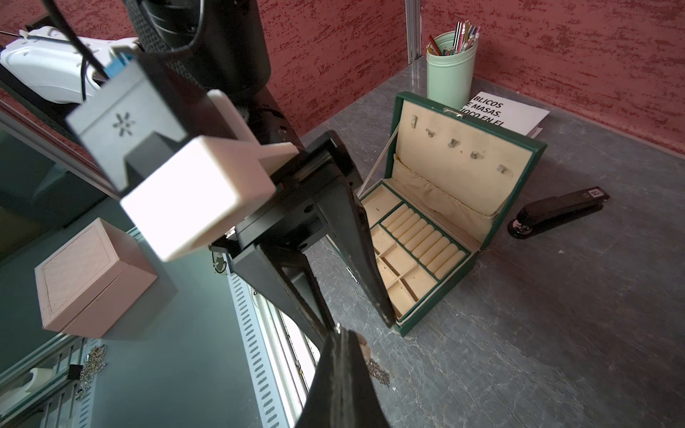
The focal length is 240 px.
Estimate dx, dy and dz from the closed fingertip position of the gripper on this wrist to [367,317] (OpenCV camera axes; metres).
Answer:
(0.053, 0.133, 0.341)

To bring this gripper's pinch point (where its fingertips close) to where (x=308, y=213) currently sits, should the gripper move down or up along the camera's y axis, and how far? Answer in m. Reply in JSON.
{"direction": "up", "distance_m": 0.048}

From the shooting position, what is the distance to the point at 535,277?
0.393 meters

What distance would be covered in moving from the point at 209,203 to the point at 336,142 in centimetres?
8.9

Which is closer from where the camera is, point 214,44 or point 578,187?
point 214,44

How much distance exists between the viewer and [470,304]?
0.399 meters

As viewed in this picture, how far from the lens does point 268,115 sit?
0.592 ft

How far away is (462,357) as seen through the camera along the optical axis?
36.6cm

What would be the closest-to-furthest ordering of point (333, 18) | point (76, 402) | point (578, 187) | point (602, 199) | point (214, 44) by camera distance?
1. point (214, 44)
2. point (602, 199)
3. point (578, 187)
4. point (76, 402)
5. point (333, 18)

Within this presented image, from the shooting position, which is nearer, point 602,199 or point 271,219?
point 271,219

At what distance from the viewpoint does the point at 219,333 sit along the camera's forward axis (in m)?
0.501

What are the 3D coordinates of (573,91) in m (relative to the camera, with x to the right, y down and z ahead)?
(0.529, -0.246, 0.536)

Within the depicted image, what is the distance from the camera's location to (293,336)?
1.491 ft

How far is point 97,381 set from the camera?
0.523 meters

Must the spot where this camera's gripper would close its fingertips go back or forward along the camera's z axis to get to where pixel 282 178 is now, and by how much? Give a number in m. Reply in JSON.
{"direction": "forward", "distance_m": 0.046}

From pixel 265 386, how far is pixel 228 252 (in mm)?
387

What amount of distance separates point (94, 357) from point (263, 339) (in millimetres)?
435

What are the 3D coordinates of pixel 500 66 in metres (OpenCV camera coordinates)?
(0.439, -0.358, 0.646)

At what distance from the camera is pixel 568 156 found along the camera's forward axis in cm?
48.6

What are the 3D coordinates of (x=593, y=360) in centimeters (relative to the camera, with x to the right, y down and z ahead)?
(34.6, 19.1, 32.4)

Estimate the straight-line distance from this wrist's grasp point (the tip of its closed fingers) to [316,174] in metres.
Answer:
0.080

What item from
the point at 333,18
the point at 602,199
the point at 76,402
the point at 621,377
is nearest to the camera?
the point at 621,377

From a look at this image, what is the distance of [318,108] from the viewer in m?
0.825

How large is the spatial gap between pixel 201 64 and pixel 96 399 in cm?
71.6

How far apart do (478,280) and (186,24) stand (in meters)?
0.481

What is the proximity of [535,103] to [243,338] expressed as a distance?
2.741 ft

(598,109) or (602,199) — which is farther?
(598,109)
